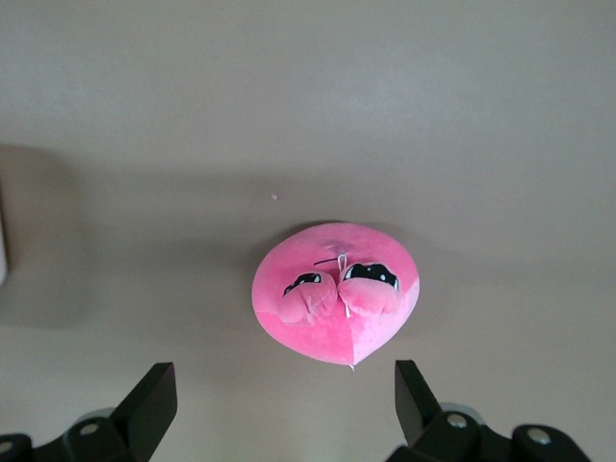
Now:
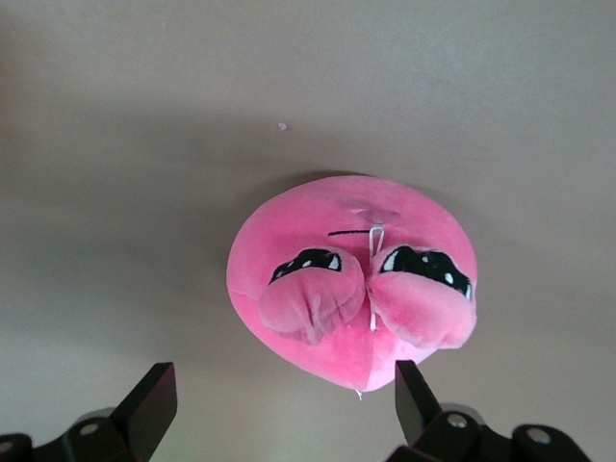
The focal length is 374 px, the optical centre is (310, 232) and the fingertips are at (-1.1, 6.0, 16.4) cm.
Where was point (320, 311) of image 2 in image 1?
[312, 304]
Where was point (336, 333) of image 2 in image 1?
[327, 323]
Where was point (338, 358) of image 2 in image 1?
[332, 340]
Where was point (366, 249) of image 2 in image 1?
[337, 269]
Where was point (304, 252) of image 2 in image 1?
[300, 276]
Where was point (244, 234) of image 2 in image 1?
[260, 273]
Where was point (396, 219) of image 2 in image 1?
[353, 249]
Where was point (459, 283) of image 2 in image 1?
[389, 279]
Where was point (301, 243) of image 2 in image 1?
[298, 272]
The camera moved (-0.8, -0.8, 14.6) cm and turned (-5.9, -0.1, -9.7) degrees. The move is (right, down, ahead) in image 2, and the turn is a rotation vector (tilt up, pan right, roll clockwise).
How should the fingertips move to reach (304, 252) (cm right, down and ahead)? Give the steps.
Same point in image 1: (300, 276)
Lens distortion: small
Corrected for the turn = (300, 276) rotated by (5.9, 0.1, 9.7) degrees = (297, 235)
Disparity in y = 235 - 252 = -17 px
Pixels from centre = 235 - 232 = 3 px
Depth = (focal length · move down - pixels from centre · move ahead) / disparity = (374 · (-0.8) - 3 · 14.6) / (-17) = (-299.2 - 43.8) / (-17) = -343 / (-17) = 20.2 cm
Right of the camera = (x - centre x) · depth / focal length = (304 - 310) · 20.2 / 374 = -0.3 cm
Down from the camera = (y - centre y) · depth / focal length = (252 - 232) · 20.2 / 374 = 1.1 cm
From the fingertips = (right, down, depth) - fingertips = (-0.3, 1.1, 20.2) - (-1.1, 6.0, 16.4) = (0.8, -4.9, 3.8) cm
Between the fingers? no
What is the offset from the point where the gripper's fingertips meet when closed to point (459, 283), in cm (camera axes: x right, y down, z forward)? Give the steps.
Same point in image 1: (389, 279)
Lens distortion: small
Corrected for the turn = (389, 279) rotated by (5.9, 0.1, 9.7) degrees = (383, 253)
Disparity in x = 383 - 459 = -76 px
Pixels from centre = 383 - 310 = 73 px
Depth = (focal length · move right - pixels from centre · move ahead) / disparity = (374 · (-0.8) - 73 · 14.6) / (-76) = (-299.2 - 1065.8) / (-76) = -1365 / (-76) = 18.0 cm
Right of the camera = (x - centre x) · depth / focal length = (459 - 310) · 18.0 / 374 = 7.2 cm
Down from the camera = (y - centre y) · depth / focal length = (283 - 232) · 18.0 / 374 = 2.5 cm
From the fingertips = (right, down, depth) - fingertips = (7.2, 2.5, 18.0) - (-1.1, 6.0, 16.4) = (8.3, -3.5, 1.6) cm
Between the fingers? no
